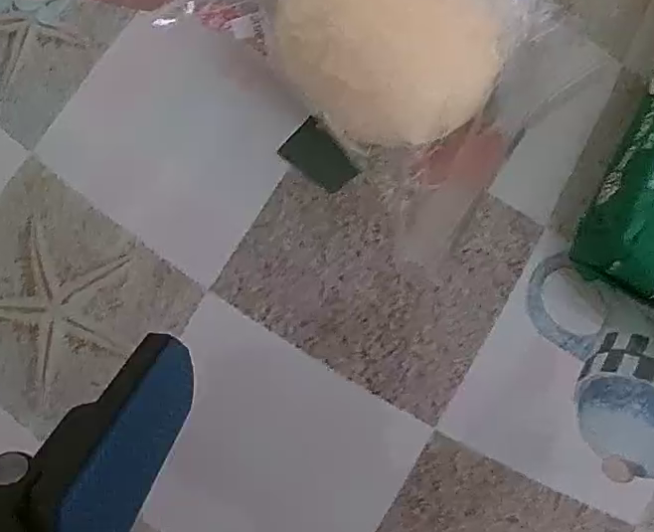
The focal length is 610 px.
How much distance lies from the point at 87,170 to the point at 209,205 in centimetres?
3.7

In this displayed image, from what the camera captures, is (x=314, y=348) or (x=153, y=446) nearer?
(x=153, y=446)

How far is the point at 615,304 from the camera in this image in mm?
156

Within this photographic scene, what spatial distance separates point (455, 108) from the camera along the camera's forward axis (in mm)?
136

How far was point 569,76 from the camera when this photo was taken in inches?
6.53

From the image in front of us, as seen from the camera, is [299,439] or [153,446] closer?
[153,446]

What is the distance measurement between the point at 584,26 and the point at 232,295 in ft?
0.44

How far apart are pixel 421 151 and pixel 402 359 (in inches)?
2.20

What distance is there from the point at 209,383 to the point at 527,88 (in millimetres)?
121

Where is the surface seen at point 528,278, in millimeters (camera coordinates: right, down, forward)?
(53, 4, 157)

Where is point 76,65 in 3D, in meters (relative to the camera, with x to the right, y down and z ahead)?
(-0.077, -0.056, 0.165)

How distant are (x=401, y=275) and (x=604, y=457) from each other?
76 millimetres

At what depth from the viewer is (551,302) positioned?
0.16 m

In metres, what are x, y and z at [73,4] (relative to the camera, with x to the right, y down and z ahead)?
(-0.083, -0.078, 0.168)

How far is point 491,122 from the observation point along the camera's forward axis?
16.3 centimetres

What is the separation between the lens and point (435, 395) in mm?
153

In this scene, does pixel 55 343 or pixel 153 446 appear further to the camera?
pixel 55 343

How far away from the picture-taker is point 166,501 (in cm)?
14.8

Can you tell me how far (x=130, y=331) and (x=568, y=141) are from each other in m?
0.13

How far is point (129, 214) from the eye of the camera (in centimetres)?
15.9

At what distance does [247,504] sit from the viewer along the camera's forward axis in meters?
0.15
